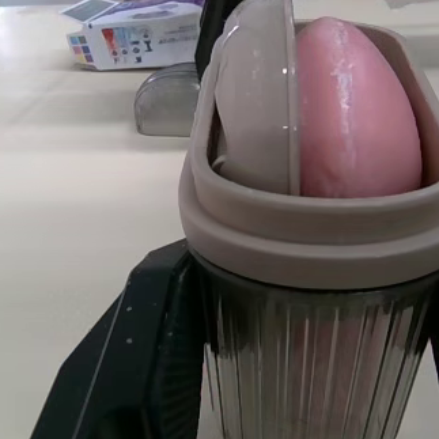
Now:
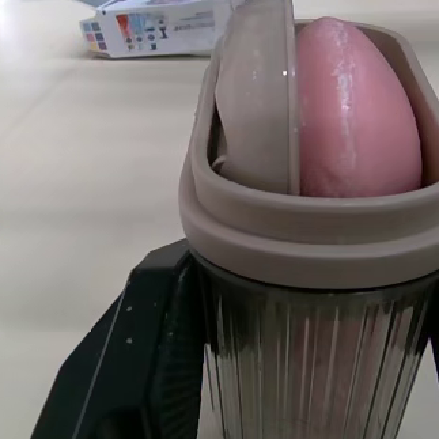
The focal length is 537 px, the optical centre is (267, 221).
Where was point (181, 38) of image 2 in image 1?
[165, 51]
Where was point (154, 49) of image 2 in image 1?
[139, 62]
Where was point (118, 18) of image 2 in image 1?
[104, 31]
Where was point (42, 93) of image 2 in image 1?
[28, 103]
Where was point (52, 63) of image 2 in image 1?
[40, 74]
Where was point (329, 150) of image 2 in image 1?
moved
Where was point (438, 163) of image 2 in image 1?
on the gripper
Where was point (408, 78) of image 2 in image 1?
on the gripper
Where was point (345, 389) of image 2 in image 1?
on the gripper
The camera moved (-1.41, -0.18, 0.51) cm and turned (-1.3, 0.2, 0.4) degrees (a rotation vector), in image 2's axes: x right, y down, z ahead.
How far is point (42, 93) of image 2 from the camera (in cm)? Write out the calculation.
Same point in image 1: (28, 103)
Lens distortion: small
Corrected for the turn = (28, 103) rotated by (1.3, -0.2, -0.4) degrees = (24, 92)
Disparity in x = 24 - 42 = -18 px
Pixels from centre = 24 - 267 = -243 px
Depth = (focal length * move right - pixels from centre * move ahead) / disparity = (537 * (-1.41) - (-243) * 0.51) / (-18) = (-757.17 - (-123.93)) / (-18) = -633.24 / (-18) = 35.2 cm
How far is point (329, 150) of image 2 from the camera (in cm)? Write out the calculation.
Same point in image 1: it moved, so can't triangulate
Estimated depth ≈ 7.2 cm
